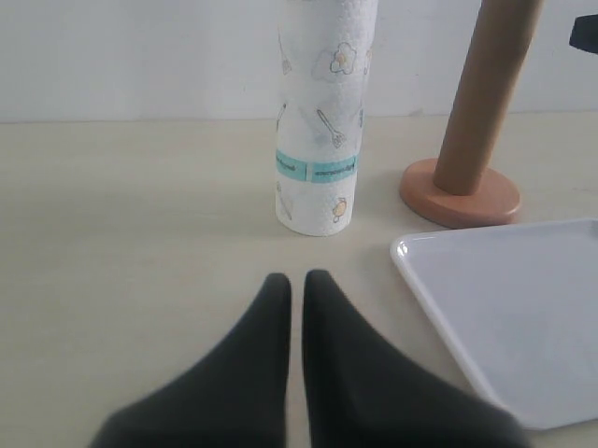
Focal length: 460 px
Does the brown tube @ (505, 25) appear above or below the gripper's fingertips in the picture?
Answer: above
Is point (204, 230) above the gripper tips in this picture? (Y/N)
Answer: Y
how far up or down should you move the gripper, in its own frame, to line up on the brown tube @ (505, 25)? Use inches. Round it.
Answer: up 3
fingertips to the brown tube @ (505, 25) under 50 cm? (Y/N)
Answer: Y
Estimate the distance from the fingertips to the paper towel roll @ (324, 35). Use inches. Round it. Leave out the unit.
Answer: 11
